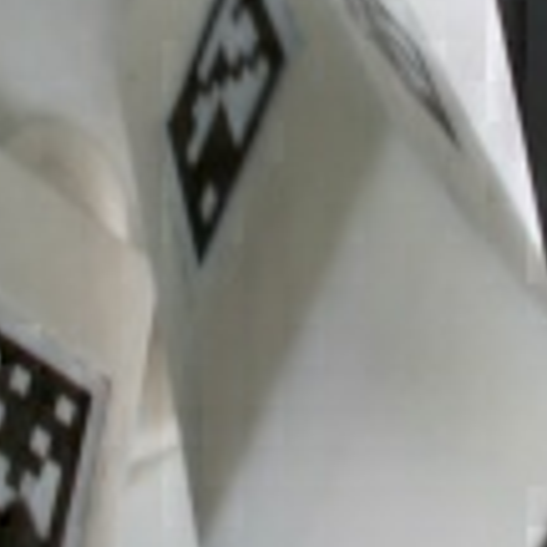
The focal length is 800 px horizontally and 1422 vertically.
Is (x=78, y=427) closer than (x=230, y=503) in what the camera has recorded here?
No

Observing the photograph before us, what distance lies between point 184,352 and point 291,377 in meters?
0.021

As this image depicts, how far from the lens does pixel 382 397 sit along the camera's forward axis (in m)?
0.088

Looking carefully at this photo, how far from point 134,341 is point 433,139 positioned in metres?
0.073

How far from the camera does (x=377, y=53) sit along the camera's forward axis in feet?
0.309

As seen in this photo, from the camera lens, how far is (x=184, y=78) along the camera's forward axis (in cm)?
11.8

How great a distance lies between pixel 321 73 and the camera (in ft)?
0.298

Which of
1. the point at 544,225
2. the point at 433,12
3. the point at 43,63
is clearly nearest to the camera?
the point at 433,12

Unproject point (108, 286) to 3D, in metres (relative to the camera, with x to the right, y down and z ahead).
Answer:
(-0.030, 0.001, 0.150)

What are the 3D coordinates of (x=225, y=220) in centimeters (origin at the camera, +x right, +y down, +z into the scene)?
(-0.6, -0.4, 10.2)

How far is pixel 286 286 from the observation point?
0.292ft

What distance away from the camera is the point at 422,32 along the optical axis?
5.49 inches

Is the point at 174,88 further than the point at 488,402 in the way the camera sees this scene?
Yes

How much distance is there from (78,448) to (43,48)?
5.6 cm

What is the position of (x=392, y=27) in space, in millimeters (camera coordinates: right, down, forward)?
(17, -20, 113)

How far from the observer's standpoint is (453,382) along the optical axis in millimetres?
89

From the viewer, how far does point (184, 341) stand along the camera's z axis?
104mm

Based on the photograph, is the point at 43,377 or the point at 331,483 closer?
the point at 331,483

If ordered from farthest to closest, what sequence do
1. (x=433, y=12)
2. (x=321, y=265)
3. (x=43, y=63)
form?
(x=43, y=63) > (x=433, y=12) > (x=321, y=265)

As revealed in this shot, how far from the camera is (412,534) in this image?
0.309 feet

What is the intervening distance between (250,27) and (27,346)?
54mm

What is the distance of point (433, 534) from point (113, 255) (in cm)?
7.8

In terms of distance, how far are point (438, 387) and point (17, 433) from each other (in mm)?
70
